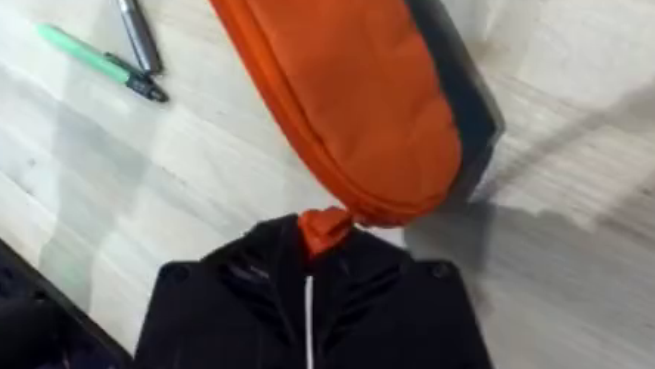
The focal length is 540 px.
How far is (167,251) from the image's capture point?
1.232 feet

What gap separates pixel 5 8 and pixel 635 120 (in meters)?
0.468

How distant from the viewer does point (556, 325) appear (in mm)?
254

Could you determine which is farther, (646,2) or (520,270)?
(520,270)

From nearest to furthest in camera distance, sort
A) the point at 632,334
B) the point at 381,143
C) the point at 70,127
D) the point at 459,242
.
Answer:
1. the point at 381,143
2. the point at 632,334
3. the point at 459,242
4. the point at 70,127

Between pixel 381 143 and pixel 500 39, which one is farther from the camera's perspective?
pixel 500 39

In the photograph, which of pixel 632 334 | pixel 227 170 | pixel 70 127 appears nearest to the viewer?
pixel 632 334

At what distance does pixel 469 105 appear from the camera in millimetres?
246

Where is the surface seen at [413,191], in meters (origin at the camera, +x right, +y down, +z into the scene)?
(0.035, 0.003, 0.221)

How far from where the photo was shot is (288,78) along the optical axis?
196 millimetres

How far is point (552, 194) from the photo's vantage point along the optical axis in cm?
25.0

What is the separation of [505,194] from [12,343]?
36.5 cm

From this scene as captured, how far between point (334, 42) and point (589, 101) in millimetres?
116

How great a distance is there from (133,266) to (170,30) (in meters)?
0.172

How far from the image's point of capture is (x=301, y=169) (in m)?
0.314

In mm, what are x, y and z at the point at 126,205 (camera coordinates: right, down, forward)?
(-149, 16, 392)

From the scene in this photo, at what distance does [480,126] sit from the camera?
0.806 ft

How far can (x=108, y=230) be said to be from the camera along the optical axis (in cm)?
40.5

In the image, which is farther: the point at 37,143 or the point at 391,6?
the point at 37,143

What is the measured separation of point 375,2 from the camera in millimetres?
225

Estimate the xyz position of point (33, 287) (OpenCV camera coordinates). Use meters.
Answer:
(-0.247, 0.086, 0.442)

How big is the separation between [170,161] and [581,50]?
0.255 meters
